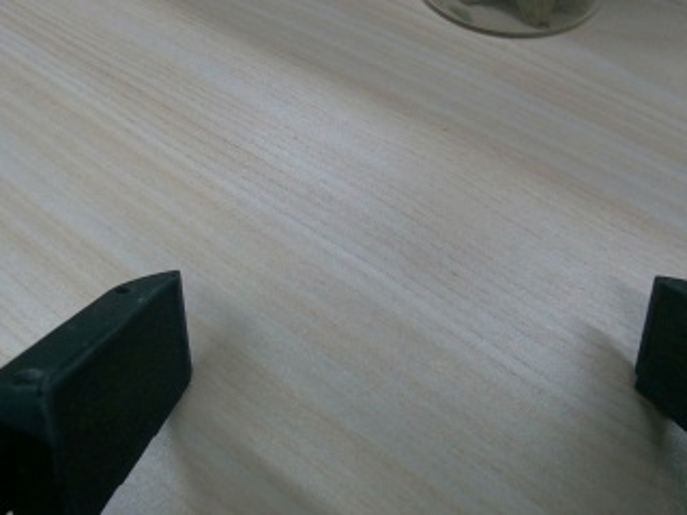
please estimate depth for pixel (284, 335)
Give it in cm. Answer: Pixel (284, 335) sits about 10.3 cm away.
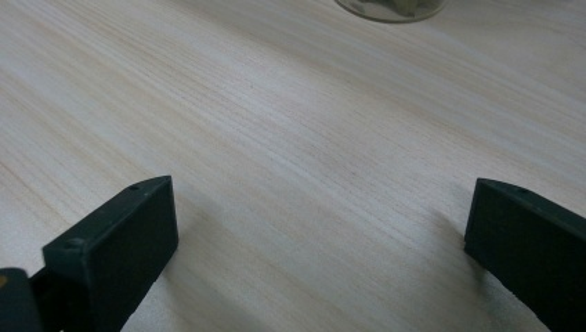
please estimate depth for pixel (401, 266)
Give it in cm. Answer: Pixel (401, 266) sits about 9.4 cm away.
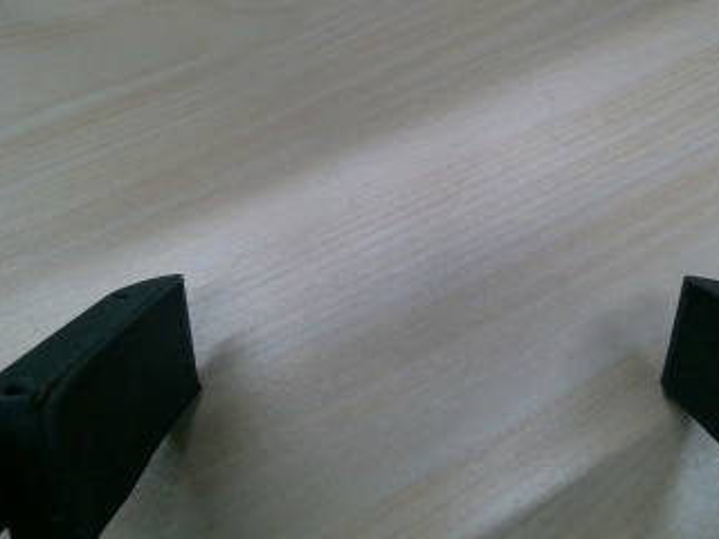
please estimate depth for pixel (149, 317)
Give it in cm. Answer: Pixel (149, 317) sits about 7.6 cm away.
